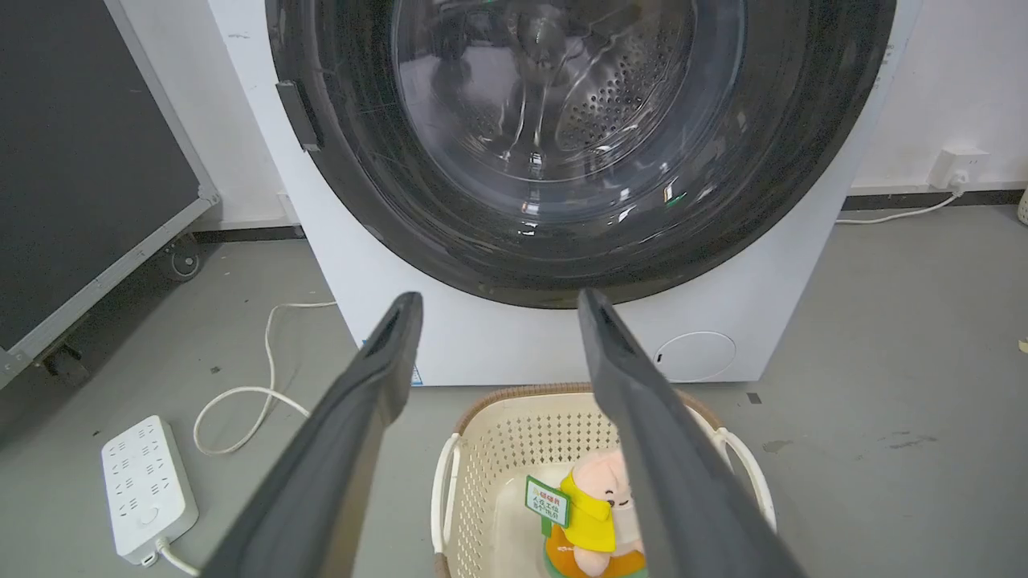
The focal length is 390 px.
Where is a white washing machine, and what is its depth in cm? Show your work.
Pixel: (562, 145)
Edges: (288, 192), (846, 192)
Apparent span = 846 - 288 = 558 px
Actual span ≈ 59.3 cm
Distance from the camera = focal length · actual span / apparent span = 390 · 59.3 / 558 = 41.4 cm
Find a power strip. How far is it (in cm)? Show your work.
Pixel: (151, 502)
Edges: (108, 504), (186, 478)
Apparent span = √((186 - 108)² + (504 - 478)²) = 82 px
Actual span ≈ 11.3 cm
Distance from the camera = focal length · actual span / apparent span = 390 · 11.3 / 82 = 53.7 cm
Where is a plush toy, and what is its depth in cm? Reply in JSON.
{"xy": [597, 548], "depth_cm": 36.6}
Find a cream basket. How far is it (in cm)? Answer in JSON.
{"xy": [530, 428], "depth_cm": 49.9}
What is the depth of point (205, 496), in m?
0.56
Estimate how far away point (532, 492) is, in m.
0.40
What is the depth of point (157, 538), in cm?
49.8
